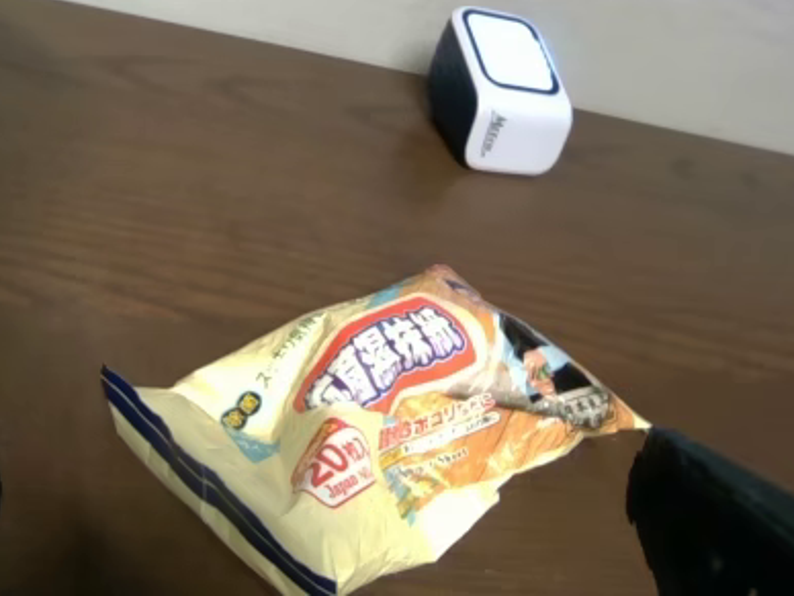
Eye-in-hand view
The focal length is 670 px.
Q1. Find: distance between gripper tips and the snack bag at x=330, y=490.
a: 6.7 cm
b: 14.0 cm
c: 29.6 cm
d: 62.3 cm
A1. b

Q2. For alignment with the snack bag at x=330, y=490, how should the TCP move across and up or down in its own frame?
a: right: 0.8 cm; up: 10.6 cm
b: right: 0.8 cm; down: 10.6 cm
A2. b

